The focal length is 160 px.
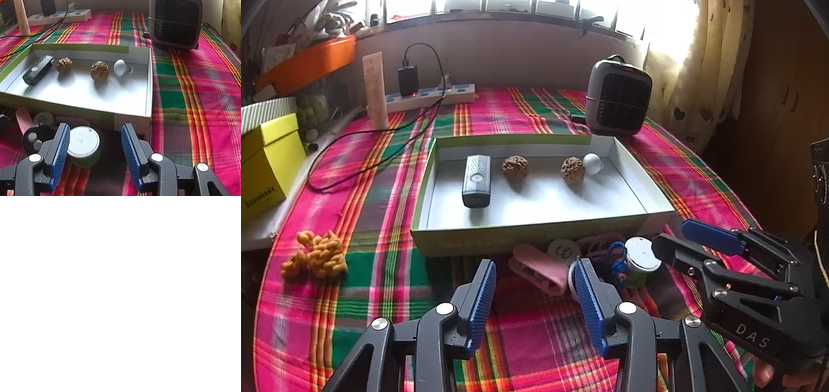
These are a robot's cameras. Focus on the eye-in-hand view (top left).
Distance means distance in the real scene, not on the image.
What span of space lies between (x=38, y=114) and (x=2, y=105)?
0.308 ft

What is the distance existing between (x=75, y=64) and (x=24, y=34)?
280 millimetres

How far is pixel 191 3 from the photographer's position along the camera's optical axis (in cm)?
25.0

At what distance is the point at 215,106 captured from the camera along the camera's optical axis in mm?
214

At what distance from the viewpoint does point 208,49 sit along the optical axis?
349 mm

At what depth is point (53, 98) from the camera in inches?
8.57

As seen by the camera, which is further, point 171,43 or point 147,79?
point 171,43

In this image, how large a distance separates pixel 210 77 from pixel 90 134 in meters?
0.243

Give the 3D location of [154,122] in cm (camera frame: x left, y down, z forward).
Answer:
(-4.4, 3.1, 19.5)

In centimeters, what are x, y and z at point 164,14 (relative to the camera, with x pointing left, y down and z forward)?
(-9.6, -16.7, 28.1)

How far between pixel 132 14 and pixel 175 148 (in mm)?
507

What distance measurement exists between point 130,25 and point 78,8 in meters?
0.239

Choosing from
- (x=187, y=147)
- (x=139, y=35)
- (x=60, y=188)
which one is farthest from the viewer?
(x=139, y=35)

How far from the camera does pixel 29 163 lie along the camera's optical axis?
0.067 meters

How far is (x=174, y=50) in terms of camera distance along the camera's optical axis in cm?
32.2

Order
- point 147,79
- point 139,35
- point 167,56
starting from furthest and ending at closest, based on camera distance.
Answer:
point 139,35
point 167,56
point 147,79

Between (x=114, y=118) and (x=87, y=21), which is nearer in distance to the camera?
(x=114, y=118)

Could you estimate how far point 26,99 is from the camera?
170 mm

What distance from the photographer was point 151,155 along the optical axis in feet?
0.276

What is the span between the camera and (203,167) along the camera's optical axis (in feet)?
0.237

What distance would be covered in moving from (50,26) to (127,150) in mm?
500

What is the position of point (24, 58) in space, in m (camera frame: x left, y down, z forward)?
(0.187, -0.077, 0.260)
